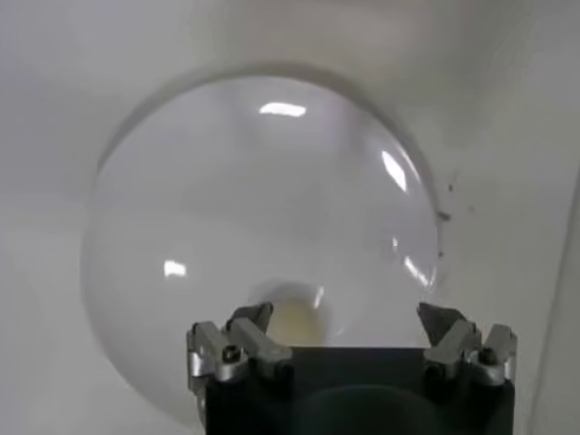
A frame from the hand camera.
I'm wondering how far pixel (356,67) is from pixel (59,352).
Options: 20.8 centimetres | 11.7 centimetres | 37.1 centimetres
37.1 centimetres
Estimate the distance from the camera to pixel (59,352).
Options: 25.3 centimetres | 35.6 centimetres
35.6 centimetres
Pixel (395,174): less than 80 centimetres from camera?
Options: Yes | No
Yes
